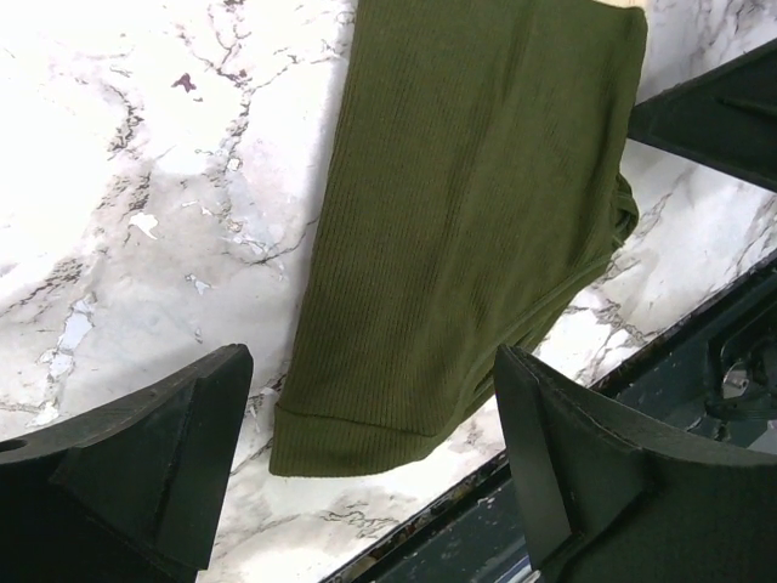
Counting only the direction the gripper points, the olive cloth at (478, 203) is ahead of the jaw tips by 7.7 centimeters.
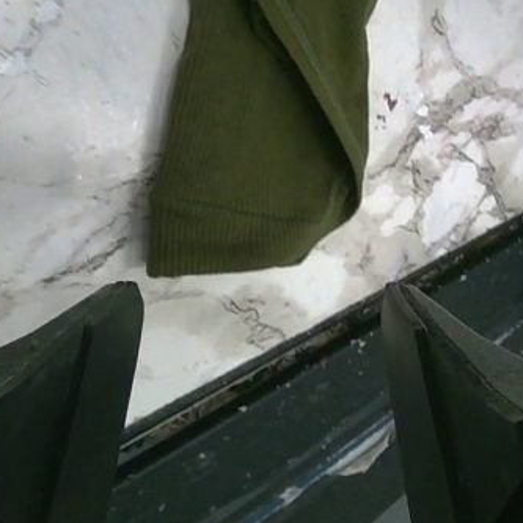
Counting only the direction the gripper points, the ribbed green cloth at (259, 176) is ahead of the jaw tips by 7.7 centimeters.
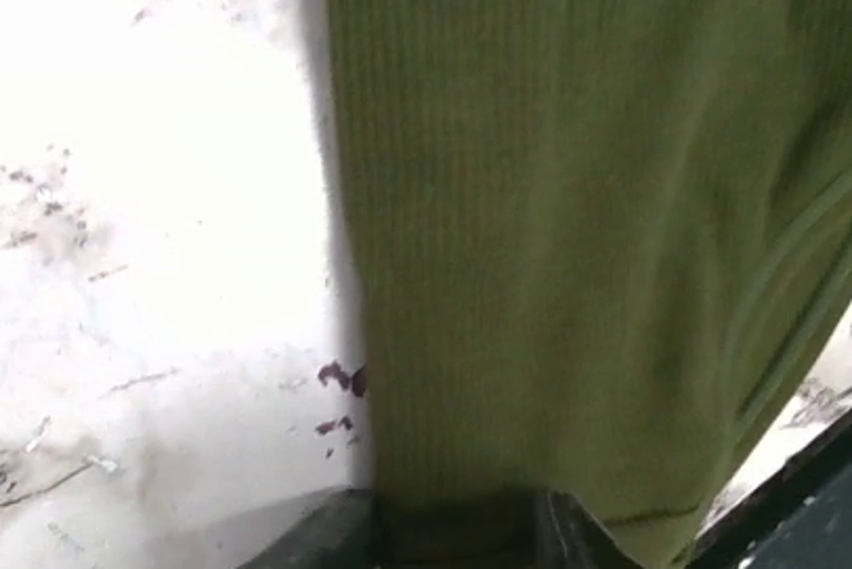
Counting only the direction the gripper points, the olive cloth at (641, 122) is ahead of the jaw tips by 4.5 centimeters.
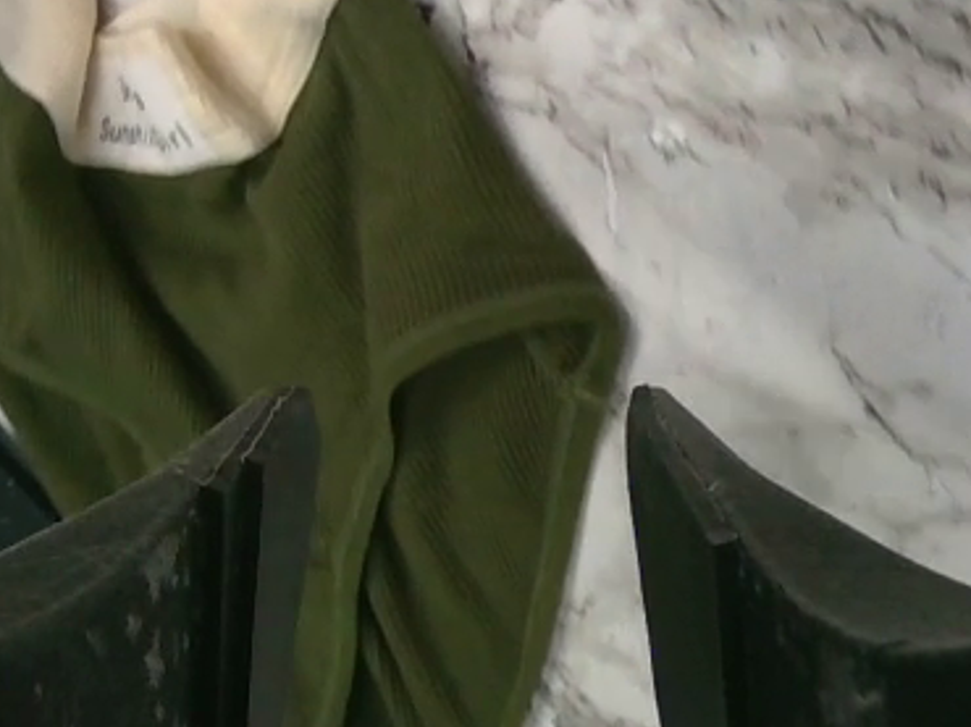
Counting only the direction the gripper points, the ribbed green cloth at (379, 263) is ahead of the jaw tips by 6.5 centimeters.
